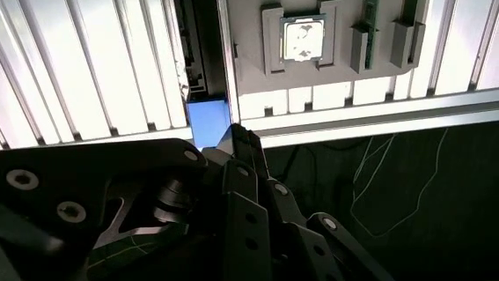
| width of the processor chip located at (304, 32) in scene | 3 centimeters |
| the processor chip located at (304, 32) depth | 29 centimeters |
